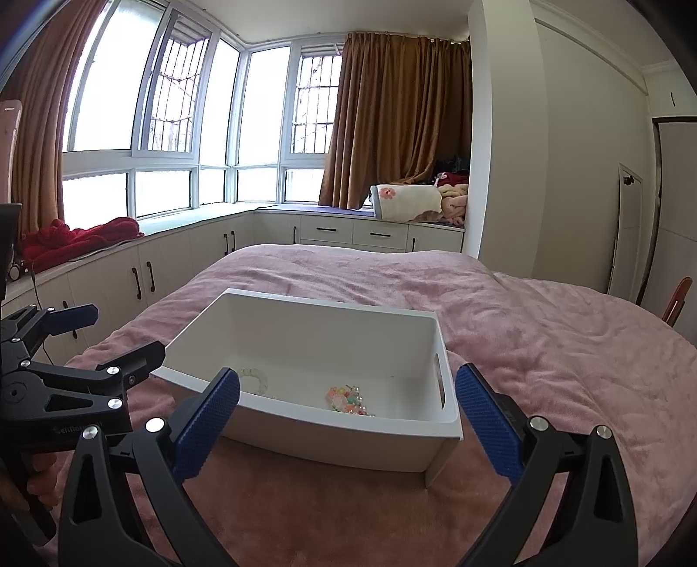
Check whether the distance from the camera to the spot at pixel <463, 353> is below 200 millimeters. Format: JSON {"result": false}
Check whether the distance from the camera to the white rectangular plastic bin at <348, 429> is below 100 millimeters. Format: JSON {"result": false}
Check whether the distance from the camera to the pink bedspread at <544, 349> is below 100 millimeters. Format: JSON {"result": false}
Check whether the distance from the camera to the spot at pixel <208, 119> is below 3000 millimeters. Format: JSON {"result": true}
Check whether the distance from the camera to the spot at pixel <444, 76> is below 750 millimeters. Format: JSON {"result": false}
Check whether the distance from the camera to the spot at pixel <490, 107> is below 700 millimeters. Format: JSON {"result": false}
